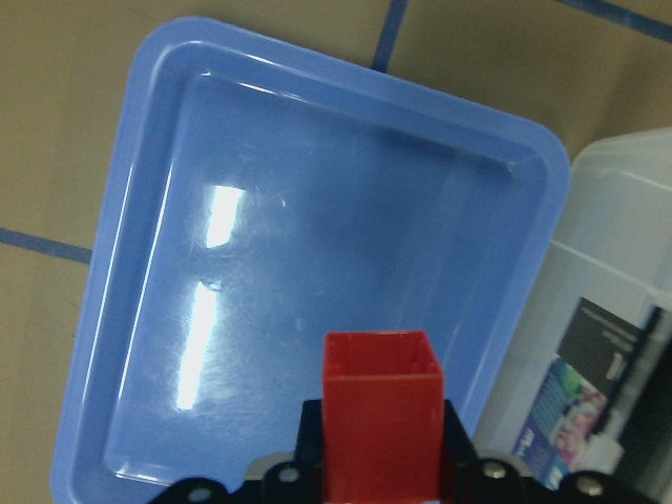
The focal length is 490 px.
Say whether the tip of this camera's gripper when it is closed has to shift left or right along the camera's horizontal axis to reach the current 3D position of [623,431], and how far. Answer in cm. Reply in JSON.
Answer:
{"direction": "right", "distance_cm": 11.1}

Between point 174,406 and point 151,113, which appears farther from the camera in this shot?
point 174,406

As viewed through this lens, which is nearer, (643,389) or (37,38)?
(643,389)

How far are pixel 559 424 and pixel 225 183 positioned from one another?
9.06 inches

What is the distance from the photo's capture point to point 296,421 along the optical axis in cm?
33.4

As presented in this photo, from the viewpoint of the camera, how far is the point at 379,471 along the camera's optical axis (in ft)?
0.42

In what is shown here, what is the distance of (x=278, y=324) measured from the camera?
31.9 centimetres

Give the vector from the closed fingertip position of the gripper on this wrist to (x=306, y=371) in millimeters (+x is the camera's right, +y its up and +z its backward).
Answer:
(-35, -22, -166)

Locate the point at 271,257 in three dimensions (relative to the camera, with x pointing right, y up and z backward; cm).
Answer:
(-4.4, -0.4, -30.9)

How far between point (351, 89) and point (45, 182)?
20.2 cm

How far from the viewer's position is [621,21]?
297 mm

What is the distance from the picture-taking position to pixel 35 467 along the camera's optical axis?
0.35m

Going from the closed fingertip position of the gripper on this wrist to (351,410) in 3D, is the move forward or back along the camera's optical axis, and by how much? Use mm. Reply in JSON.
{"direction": "back", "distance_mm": 32}

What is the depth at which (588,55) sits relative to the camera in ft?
0.98

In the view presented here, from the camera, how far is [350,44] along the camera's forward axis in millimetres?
294

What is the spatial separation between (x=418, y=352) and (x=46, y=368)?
0.985ft

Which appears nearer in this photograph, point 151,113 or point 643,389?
point 643,389

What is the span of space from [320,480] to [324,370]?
29 mm

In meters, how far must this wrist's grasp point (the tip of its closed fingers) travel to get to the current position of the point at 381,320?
0.16

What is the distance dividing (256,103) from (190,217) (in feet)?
0.26

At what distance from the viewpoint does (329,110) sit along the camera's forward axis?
11.42 inches

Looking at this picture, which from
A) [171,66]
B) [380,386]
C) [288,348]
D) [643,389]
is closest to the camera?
[380,386]

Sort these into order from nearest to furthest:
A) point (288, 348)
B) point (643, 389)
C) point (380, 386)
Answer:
point (380, 386)
point (643, 389)
point (288, 348)

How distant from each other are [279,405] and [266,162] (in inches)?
6.45

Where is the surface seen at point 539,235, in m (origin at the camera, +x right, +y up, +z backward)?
(0.113, 0.009, -0.276)

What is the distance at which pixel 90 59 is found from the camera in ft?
0.96

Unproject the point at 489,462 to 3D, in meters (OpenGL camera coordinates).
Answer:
(0.035, -0.050, -0.114)
